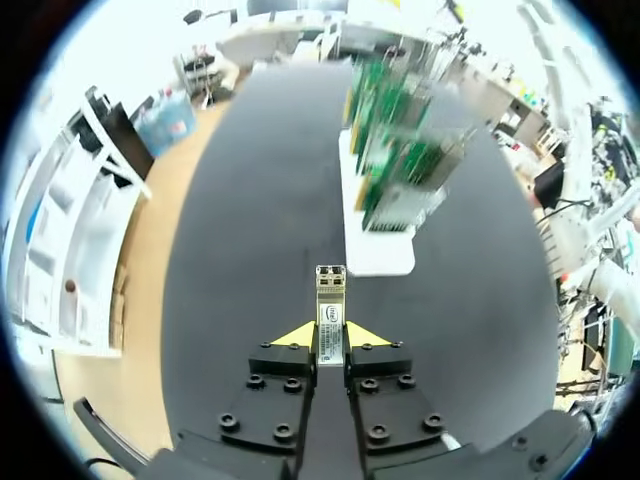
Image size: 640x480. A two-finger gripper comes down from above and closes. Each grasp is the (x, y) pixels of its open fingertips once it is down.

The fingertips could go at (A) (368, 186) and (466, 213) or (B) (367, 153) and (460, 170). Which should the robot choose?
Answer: B

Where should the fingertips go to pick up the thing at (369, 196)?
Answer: [[371, 153], [460, 180]]

